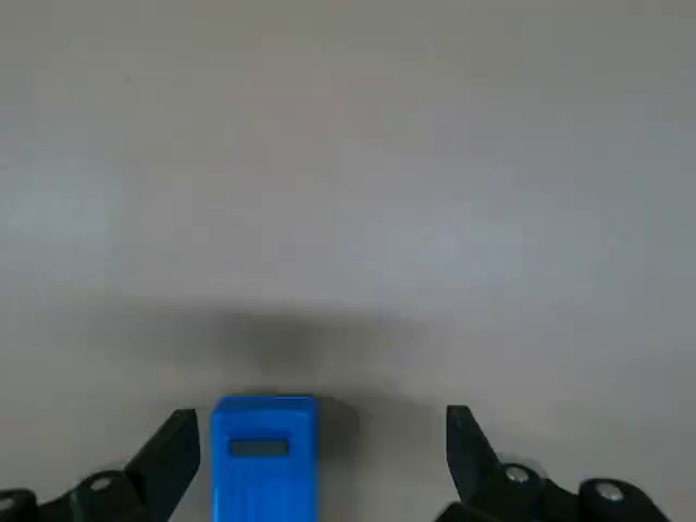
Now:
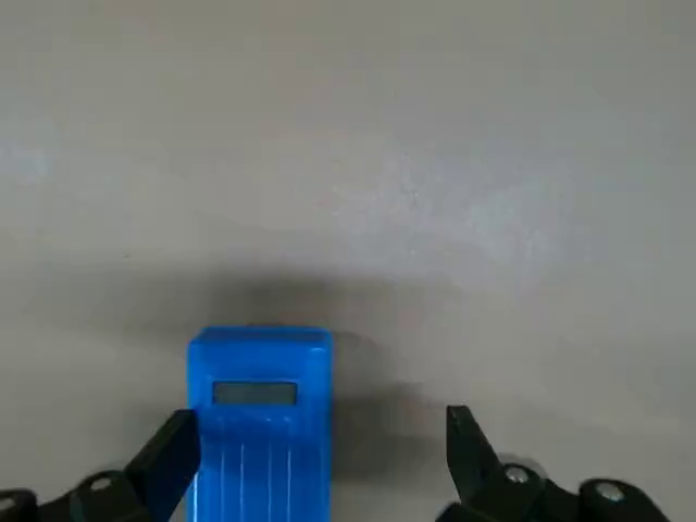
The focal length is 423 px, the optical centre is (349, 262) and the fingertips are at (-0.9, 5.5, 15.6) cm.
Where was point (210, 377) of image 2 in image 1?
[226, 437]
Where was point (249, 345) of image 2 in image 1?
[254, 412]
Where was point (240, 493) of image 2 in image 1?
[249, 518]
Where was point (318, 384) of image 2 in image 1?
[303, 439]
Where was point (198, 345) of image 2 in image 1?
[218, 414]
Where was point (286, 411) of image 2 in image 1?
[281, 459]
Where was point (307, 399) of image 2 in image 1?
[296, 451]
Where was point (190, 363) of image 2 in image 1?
[212, 427]
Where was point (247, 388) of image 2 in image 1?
[252, 444]
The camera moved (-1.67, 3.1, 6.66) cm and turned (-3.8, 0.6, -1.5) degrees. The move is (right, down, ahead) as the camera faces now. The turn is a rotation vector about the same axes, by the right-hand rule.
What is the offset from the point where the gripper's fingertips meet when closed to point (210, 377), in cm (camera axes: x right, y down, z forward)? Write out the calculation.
In image 1: (226, 437)
Lens distortion: small
With the camera's turn undone = (226, 437) rotated by (3.8, -0.6, 1.5) degrees = (220, 402)
Shift in y = 402 - 377 = 25 px
Pixels from centre = 402 - 262 = 140 px
Depth = (focal length × move down - pixels from centre × move ahead) / shift = (423 × 3.1 - 140 × 6.66) / 25 = (1311.3 - 932.4) / 25 = 378.9 / 25 = 15.2 cm
Right of the camera = (x - centre x) × depth / focal length = (210 - 349) × 15.2 / 423 = -5.0 cm
Down from the camera = (y - centre y) × depth / focal length = (377 - 262) × 15.2 / 423 = 4.1 cm
From the fingertips = (right, down, depth) - fingertips = (-5.0, 4.1, 15.2) - (-0.9, 5.5, 15.6) = (-4.1, -1.4, -0.4) cm
Between the fingers? maybe
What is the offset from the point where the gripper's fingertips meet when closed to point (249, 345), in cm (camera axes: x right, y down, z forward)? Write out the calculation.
In image 1: (254, 412)
Lens distortion: small
With the camera's turn undone = (254, 412) rotated by (3.8, -0.6, 1.5) degrees = (248, 379)
Shift in y = 379 - 345 = 34 px
Pixels from centre = 379 - 262 = 117 px
Depth = (focal length × move down - pixels from centre × move ahead) / shift = (423 × 3.1 - 117 × 6.66) / 34 = (1311.3 - 779.22) / 34 = 532.08 / 34 = 15.6 cm
Right of the camera = (x - centre x) × depth / focal length = (249 - 349) × 15.6 / 423 = -3.7 cm
Down from the camera = (y - centre y) × depth / focal length = (345 - 262) × 15.6 / 423 = 3.1 cm
From the fingertips = (right, down, depth) - fingertips = (-3.7, 3.1, 15.6) - (-0.9, 5.5, 15.6) = (-2.8, -2.4, 0.0) cm
Between the fingers? no
